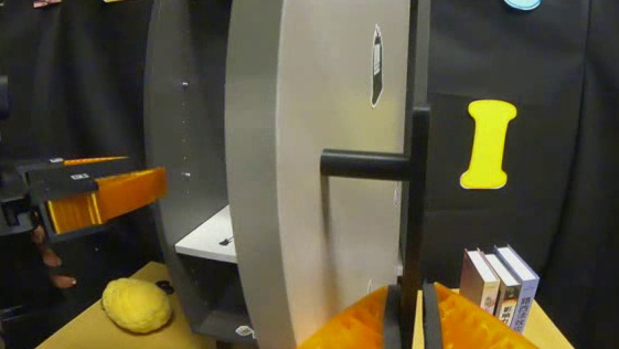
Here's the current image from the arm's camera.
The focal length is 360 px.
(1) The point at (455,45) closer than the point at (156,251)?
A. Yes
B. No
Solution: A
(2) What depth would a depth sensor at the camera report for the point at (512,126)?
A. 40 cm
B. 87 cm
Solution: B
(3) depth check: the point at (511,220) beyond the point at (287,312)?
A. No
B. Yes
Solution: B
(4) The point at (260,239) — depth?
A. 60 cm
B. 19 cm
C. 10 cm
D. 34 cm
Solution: C
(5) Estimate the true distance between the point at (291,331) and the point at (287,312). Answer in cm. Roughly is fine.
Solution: 1 cm
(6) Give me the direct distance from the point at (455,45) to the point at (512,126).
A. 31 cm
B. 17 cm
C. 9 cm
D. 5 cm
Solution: A
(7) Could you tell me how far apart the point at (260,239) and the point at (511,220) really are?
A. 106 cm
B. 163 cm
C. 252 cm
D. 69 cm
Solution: A
